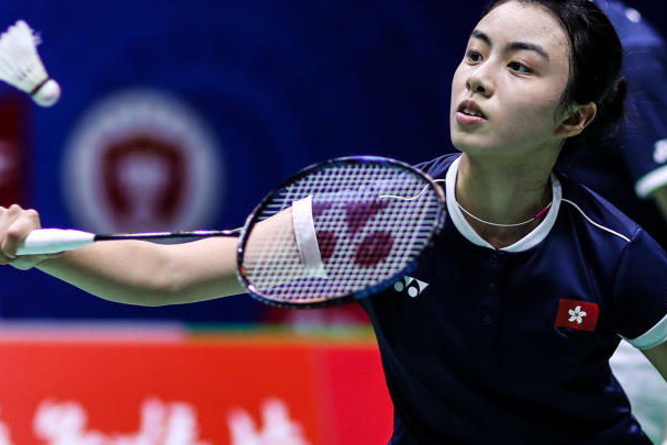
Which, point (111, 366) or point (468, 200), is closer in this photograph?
point (468, 200)

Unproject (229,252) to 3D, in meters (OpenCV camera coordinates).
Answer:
(-0.19, 0.05, 5.02)

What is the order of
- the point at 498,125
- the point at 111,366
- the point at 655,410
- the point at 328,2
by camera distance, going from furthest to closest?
1. the point at 328,2
2. the point at 111,366
3. the point at 655,410
4. the point at 498,125

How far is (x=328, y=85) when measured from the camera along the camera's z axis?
16.6 metres

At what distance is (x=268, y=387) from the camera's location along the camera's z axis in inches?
409

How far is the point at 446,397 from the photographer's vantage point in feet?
16.3

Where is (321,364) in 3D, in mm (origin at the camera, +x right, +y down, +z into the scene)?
(-46, 541, 10511)

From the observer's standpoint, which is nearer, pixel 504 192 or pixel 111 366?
pixel 504 192

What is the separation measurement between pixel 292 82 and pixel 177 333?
84.7 inches

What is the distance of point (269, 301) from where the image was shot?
185 inches

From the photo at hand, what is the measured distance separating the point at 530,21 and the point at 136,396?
17.9 feet

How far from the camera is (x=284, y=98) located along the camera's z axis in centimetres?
1654

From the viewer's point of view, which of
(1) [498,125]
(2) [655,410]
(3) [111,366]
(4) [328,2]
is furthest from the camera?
(4) [328,2]

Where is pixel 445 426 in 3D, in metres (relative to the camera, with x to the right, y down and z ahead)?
(0.20, 0.37, 5.03)

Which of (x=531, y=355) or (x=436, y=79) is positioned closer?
(x=531, y=355)

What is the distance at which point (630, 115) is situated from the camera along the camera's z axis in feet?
21.0

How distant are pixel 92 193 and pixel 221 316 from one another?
3.96ft

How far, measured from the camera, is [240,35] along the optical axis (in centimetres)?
1652

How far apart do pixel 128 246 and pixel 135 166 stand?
11.5m

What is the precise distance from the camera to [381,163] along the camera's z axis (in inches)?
187

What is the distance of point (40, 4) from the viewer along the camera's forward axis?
16.1m

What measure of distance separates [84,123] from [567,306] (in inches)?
457

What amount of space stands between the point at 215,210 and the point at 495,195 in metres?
11.6
